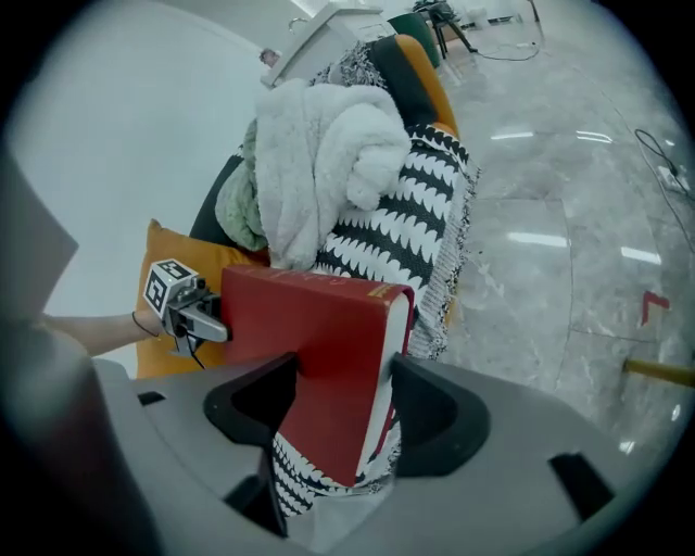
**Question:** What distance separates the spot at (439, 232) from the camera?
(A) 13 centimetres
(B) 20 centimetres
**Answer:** B

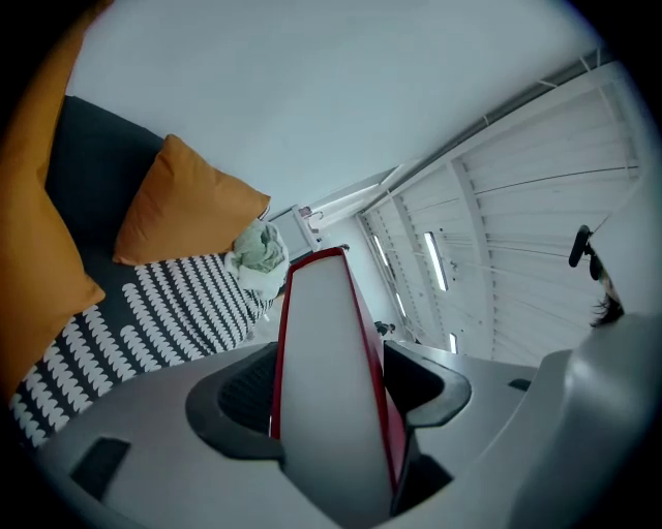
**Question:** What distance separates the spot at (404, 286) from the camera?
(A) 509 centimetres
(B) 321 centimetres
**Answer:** A

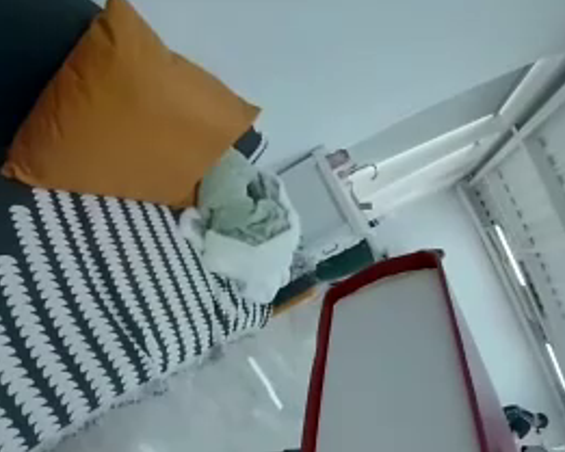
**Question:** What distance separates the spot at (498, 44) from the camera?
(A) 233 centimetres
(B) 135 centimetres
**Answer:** B

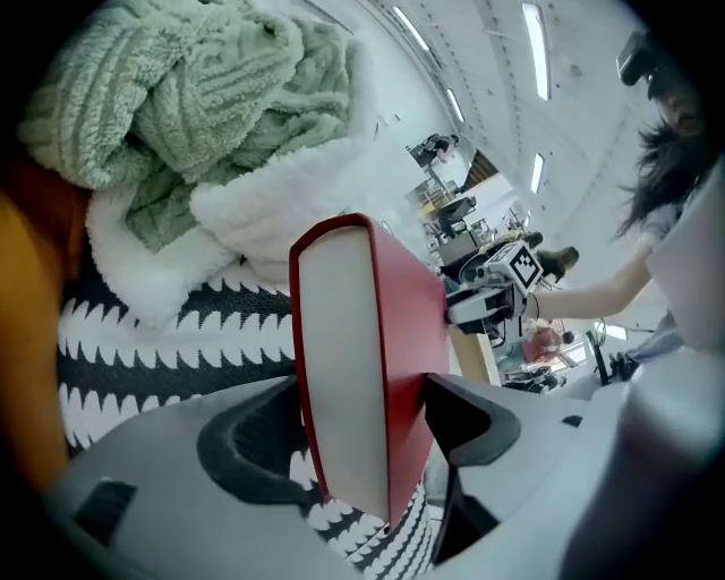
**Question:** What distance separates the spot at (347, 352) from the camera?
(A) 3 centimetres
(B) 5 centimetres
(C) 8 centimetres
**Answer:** C

